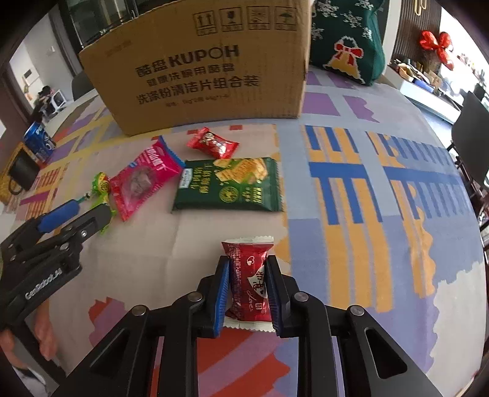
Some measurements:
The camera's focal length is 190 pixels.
Operator: real length of the dark green chip bag at (x=229, y=183)? Report lengths in millimetres.
Robot: 83 millimeters
Operator: I need to know which is nearer the camera, the dark red snack packet at (x=247, y=254) or the dark green chip bag at (x=229, y=183).
Robot: The dark red snack packet
